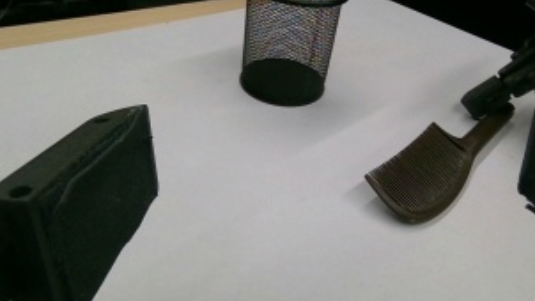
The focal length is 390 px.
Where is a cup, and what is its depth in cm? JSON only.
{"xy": [275, 27], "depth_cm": 30.9}
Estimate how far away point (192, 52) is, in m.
0.406
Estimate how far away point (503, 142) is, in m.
0.363
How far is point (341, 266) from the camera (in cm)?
22.3
